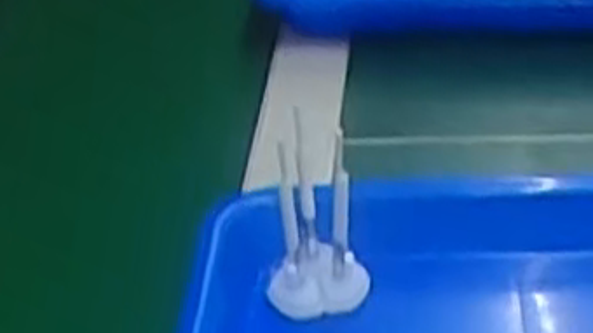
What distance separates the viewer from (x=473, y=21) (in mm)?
612

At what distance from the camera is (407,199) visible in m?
0.47

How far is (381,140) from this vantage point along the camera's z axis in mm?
554

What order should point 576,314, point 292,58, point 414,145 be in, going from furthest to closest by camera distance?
point 292,58, point 414,145, point 576,314

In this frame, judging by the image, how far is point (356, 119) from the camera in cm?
56.9

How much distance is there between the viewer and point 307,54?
0.61 m

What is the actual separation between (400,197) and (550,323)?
7.9 cm

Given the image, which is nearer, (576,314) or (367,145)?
(576,314)

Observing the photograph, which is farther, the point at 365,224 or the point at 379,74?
the point at 379,74

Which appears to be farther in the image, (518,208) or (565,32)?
(565,32)

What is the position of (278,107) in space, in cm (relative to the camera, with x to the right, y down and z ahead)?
(-0.9, -2.9, 58.0)

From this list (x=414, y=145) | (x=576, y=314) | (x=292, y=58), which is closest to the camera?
(x=576, y=314)

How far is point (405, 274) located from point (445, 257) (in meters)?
0.02

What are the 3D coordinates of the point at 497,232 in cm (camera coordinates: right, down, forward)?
(8.1, 2.7, 46.8)

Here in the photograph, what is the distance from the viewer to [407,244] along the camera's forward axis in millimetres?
470

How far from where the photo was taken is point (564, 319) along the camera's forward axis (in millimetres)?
438

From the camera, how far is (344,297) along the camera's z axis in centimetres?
44.5

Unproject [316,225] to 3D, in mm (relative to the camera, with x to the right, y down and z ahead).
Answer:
(8, 23, 458)

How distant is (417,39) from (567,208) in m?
0.18

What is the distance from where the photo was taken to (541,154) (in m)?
0.53

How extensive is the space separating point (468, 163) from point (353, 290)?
124 millimetres

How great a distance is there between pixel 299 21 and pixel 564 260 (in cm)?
21.7

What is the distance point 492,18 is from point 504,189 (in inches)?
6.51
